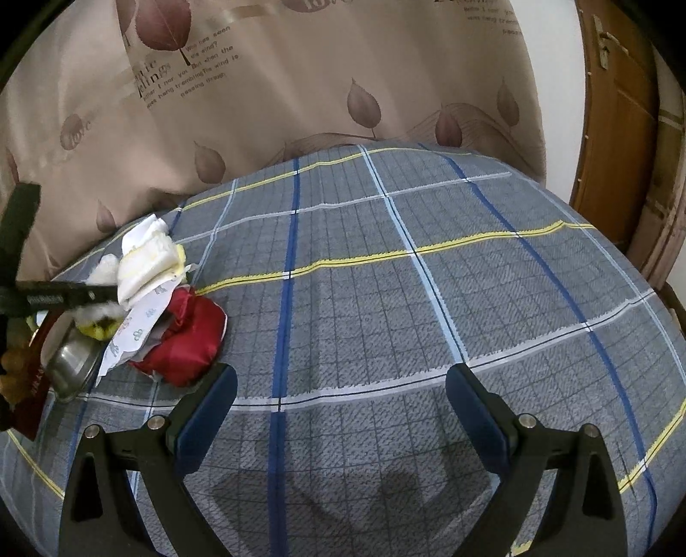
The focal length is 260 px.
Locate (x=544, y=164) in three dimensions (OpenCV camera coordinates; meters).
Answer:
(0.359, -0.224, 0.324)

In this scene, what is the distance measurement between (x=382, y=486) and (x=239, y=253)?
0.765 feet

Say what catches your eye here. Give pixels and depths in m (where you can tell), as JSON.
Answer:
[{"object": "leaf-print curtain", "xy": [300, 85], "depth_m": 0.301}, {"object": "wooden door", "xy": [613, 128]}, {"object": "red cloth", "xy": [189, 343], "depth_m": 0.146}]

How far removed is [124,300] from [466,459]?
0.258 metres

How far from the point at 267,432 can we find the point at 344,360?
0.060 metres

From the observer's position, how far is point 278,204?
0.307 meters

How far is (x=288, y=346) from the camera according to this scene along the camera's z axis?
0.531ft

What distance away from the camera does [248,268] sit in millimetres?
226

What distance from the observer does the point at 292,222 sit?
27.3 centimetres

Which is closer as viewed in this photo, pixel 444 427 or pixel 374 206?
pixel 444 427

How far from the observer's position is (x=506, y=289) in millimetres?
161

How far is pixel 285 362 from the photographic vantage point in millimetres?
153

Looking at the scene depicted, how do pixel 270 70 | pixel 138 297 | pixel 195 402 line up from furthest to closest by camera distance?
pixel 270 70
pixel 138 297
pixel 195 402

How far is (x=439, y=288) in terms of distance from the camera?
17.5cm

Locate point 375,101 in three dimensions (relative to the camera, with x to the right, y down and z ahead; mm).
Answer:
(54, -309, 348)

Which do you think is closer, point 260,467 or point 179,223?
point 260,467

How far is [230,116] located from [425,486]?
0.464m

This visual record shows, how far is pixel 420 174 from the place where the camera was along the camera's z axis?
29.5 centimetres
